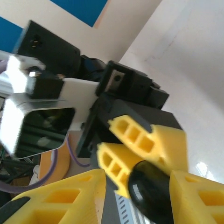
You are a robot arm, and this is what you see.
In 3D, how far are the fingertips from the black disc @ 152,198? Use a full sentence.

The Euclidean distance from the gripper fingertips to the black disc @ 152,198 is 13 millimeters.

